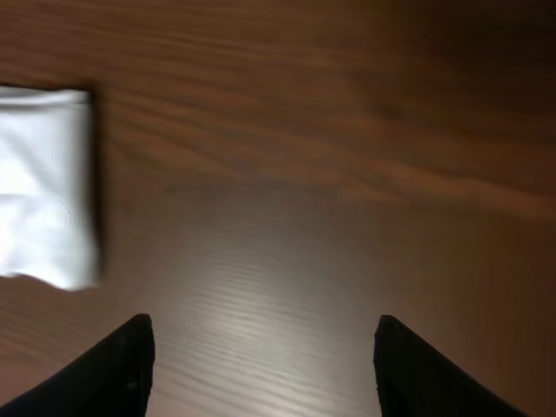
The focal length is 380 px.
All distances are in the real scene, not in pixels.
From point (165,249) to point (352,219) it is 0.14 m.
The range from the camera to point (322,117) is 0.24 m.
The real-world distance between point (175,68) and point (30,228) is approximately 0.17 m.
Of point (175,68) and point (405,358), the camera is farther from point (175,68).
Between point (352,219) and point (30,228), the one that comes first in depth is point (352,219).
